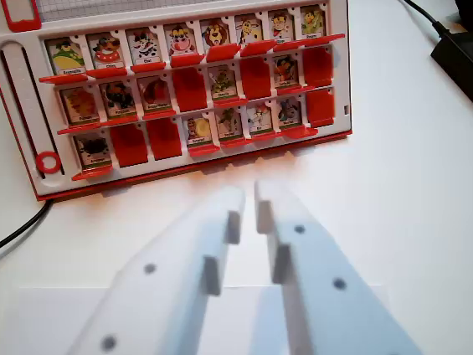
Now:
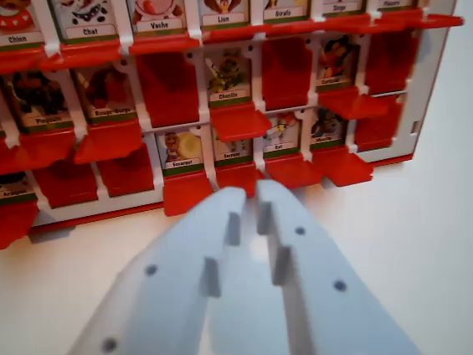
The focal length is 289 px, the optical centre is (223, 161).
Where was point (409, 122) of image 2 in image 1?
[341, 107]
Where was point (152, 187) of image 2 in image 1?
[181, 154]
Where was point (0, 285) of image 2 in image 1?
[83, 223]
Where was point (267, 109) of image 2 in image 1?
[247, 99]
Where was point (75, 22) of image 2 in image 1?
[140, 56]
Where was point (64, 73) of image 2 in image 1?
[133, 82]
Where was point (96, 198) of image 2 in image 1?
[147, 161]
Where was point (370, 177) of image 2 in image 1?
[315, 133]
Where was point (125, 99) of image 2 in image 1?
[164, 98]
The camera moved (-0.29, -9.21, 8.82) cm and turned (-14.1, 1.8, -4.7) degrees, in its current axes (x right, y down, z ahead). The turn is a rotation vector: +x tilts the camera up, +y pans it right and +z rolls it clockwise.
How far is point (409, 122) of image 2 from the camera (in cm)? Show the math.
Same point in image 1: (341, 107)
Lens distortion: small
With the camera's turn undone = (341, 107) rotated by (14.1, -1.8, 4.7) degrees = (346, 40)
Disparity in y = 40 - 122 = -82 px
Pixels from centre = 40 - 161 = -121 px
Depth = (focal length * move down - pixels from centre * move ahead) / disparity = (289 * (-9.21) - (-121) * 8.82) / (-82) = (-2661.69 - (-1067.22)) / (-82) = -1594.47 / (-82) = 19.4 cm
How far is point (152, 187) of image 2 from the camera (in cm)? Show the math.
Same point in image 1: (181, 154)
Lens distortion: small
With the camera's turn undone = (181, 154) rotated by (14.1, -1.8, 4.7) degrees = (174, 77)
Disparity in y = 77 - 187 = -110 px
Pixels from centre = 77 - 161 = -84 px
Depth = (focal length * move down - pixels from centre * move ahead) / disparity = (289 * (-9.21) - (-84) * 8.82) / (-110) = (-2661.69 - (-740.88)) / (-110) = -1920.81 / (-110) = 17.5 cm
